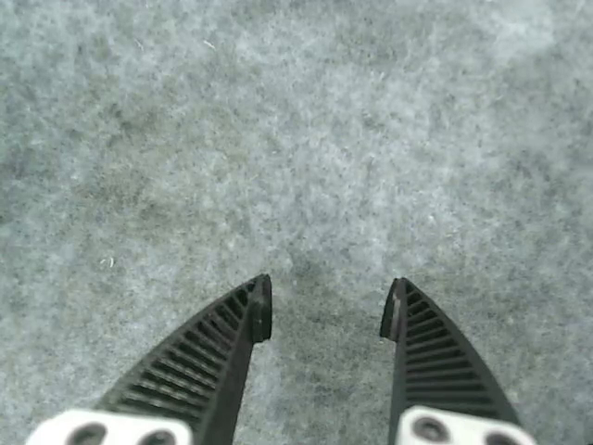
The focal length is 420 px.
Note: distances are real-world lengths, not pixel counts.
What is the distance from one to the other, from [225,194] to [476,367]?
0.090 m

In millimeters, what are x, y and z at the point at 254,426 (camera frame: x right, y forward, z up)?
(-16, 132, -64)

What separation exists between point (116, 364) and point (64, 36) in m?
0.112

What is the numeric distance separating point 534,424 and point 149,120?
15.9 centimetres

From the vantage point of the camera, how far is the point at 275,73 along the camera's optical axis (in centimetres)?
14.3

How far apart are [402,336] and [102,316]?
0.095 metres

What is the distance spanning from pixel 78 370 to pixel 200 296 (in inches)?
1.78

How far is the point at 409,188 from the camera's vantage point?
139 millimetres

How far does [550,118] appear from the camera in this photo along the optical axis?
142 mm

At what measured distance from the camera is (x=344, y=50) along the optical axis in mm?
144

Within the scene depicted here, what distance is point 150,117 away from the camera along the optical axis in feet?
0.465

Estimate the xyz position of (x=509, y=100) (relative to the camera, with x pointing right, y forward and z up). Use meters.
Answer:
(0.069, 0.142, 0.041)

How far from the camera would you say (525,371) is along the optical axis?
0.439 feet

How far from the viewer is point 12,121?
14.2cm

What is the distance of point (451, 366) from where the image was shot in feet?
0.302

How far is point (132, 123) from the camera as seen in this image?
14.1cm

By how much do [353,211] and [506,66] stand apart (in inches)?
2.85

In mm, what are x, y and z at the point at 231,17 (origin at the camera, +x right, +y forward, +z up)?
(-26, 145, 71)
